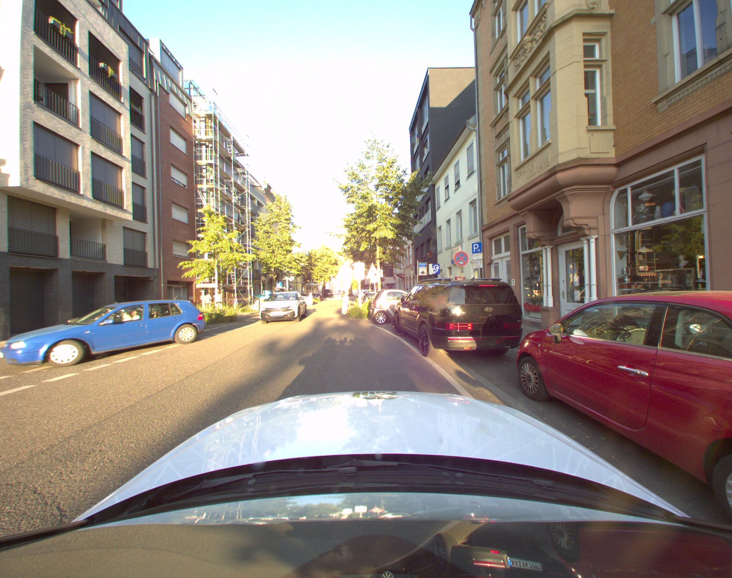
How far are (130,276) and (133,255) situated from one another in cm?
128

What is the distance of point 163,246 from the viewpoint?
19.1 m

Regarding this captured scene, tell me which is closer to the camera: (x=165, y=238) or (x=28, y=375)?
(x=28, y=375)

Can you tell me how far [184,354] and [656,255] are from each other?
54.7ft

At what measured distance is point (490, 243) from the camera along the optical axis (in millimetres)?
13729

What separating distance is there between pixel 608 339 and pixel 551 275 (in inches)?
286

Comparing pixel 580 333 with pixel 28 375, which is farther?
pixel 28 375

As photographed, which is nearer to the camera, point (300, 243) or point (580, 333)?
point (580, 333)

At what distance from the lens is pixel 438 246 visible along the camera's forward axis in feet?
73.7

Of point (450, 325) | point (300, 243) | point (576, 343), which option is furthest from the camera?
point (300, 243)

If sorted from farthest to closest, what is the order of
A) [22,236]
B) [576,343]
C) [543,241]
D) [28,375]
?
[22,236], [543,241], [28,375], [576,343]

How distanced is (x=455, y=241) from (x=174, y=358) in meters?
16.4

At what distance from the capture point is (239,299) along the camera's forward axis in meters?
26.2

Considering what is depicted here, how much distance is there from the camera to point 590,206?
720 centimetres

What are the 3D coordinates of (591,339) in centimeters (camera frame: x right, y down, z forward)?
(226, 53, 281)

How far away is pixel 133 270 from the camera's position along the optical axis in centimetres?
1653

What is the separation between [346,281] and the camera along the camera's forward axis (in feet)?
54.7

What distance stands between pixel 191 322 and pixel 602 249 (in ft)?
39.7

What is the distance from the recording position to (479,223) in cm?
1465

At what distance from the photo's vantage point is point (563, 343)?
317cm

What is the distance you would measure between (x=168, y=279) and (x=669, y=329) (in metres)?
24.3

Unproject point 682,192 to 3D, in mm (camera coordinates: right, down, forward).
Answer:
(6635, -1990, 5834)

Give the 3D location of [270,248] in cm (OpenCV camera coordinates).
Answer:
(-889, -337, 2419)
